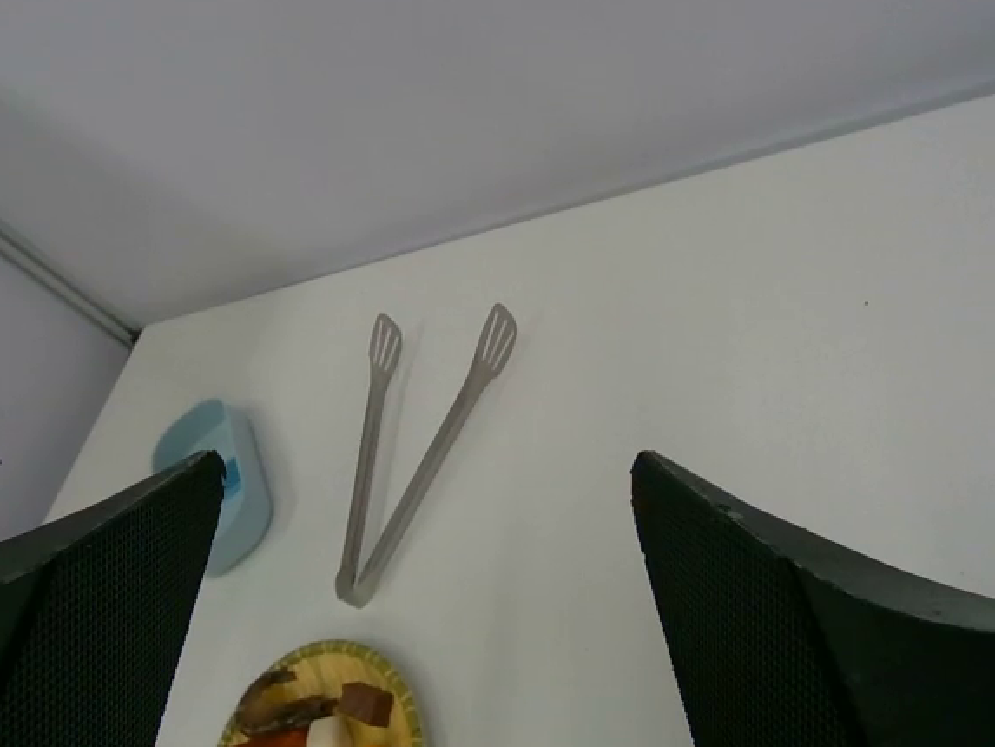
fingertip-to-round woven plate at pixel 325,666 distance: 39.4 centimeters
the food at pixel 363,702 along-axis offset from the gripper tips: 3.6 centimeters
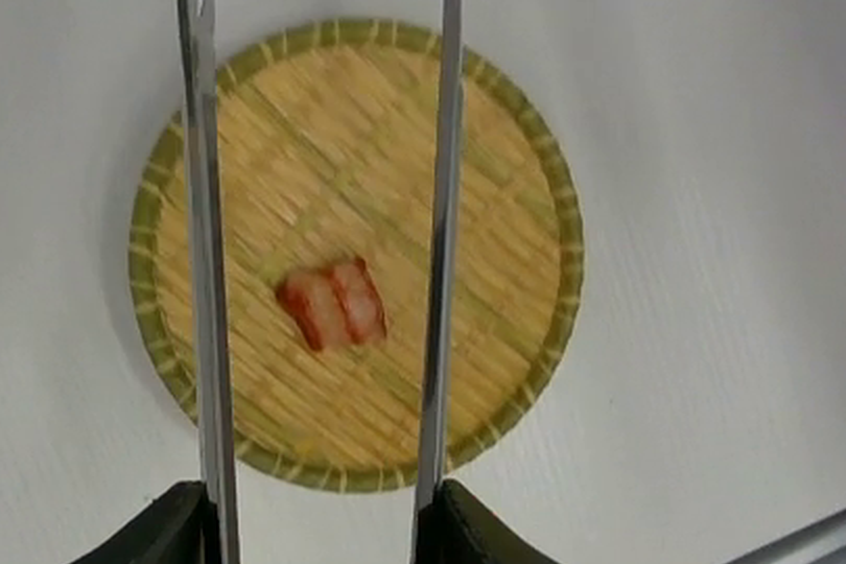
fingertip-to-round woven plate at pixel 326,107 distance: 20.4 centimeters
